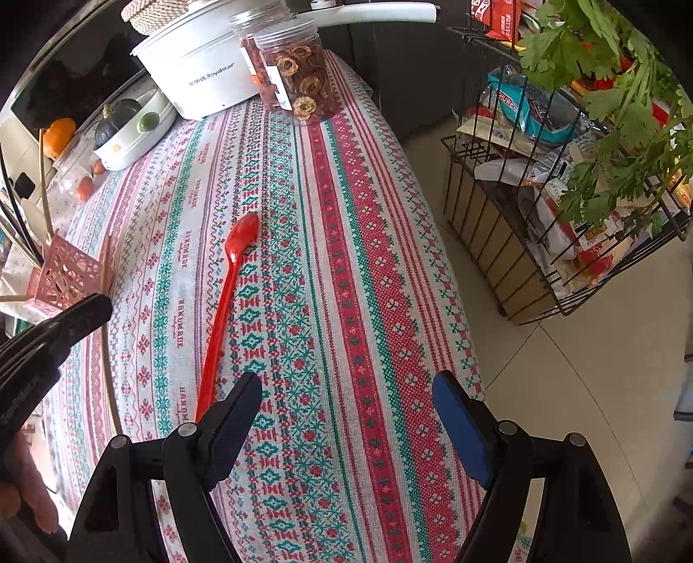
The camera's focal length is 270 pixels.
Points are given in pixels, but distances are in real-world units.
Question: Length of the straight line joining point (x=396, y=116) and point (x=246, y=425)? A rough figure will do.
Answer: I'd say 26 in.

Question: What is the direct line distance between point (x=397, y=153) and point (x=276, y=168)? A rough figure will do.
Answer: Around 4 in.

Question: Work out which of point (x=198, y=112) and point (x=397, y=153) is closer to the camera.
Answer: Going with point (x=397, y=153).

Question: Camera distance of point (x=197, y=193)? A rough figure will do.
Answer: Depth: 9 in.

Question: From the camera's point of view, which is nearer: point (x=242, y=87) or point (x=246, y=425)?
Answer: Point (x=246, y=425) is closer to the camera.

